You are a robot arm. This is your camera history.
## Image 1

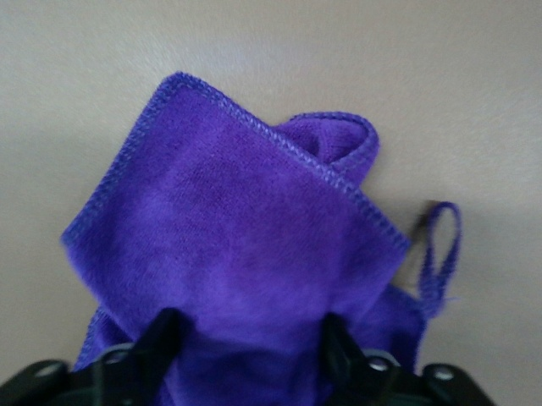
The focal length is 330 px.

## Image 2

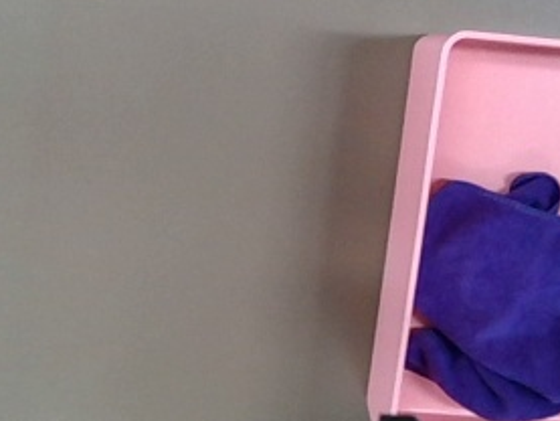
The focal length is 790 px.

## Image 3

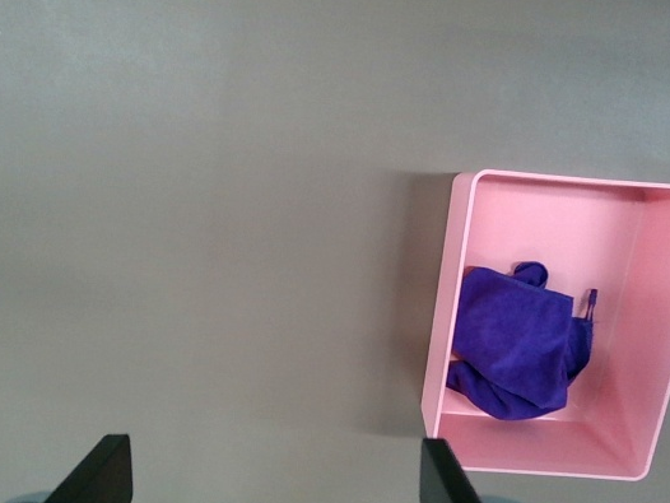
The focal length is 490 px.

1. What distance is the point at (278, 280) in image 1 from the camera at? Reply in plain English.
Relative to the camera, the point at (278, 280) in image 1 sits at a depth of 0.125 metres.
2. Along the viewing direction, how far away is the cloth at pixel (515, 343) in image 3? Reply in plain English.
From the lens, the cloth at pixel (515, 343) in image 3 is about 0.586 metres away.
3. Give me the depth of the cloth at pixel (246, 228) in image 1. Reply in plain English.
The cloth at pixel (246, 228) in image 1 lies at roughly 0.127 metres from the camera.
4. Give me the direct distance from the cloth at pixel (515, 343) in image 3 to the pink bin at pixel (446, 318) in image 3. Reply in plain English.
The segment joining the cloth at pixel (515, 343) in image 3 and the pink bin at pixel (446, 318) in image 3 has a length of 0.111 metres.
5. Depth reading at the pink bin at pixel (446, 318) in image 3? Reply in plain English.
From the lens, the pink bin at pixel (446, 318) in image 3 is about 0.536 metres away.
